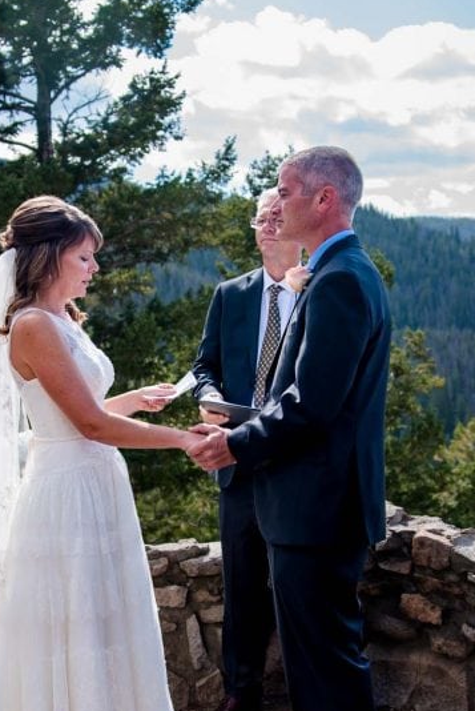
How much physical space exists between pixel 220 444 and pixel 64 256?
2.86 ft

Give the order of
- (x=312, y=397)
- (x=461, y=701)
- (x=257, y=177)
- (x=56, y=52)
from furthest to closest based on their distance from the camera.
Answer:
(x=257, y=177), (x=56, y=52), (x=461, y=701), (x=312, y=397)

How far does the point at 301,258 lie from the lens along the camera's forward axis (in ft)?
20.2

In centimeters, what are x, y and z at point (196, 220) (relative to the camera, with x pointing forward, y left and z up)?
(1581, 63, 201)

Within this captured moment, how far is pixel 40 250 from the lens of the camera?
12.1 feet

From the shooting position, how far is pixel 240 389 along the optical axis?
5298 millimetres

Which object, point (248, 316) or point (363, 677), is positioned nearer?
point (363, 677)

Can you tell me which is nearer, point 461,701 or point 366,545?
point 366,545

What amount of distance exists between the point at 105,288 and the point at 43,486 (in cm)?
1197

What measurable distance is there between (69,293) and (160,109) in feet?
41.9

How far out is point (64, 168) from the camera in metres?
15.4

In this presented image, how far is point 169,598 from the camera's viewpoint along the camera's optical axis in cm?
527

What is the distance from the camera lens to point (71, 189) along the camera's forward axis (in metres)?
15.2

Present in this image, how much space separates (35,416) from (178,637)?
6.57ft

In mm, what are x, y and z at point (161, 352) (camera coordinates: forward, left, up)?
(15534, 1131, 46)

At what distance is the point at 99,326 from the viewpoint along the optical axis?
1554 centimetres

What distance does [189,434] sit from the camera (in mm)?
3857

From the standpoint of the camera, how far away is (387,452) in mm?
21977

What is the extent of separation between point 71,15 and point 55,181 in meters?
2.62

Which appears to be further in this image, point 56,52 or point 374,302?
point 56,52

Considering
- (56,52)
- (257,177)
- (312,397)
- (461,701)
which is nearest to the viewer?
(312,397)

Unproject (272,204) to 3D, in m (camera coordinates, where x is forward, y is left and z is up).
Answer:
(5.22, -0.16, 0.74)

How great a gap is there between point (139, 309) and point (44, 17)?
175 inches
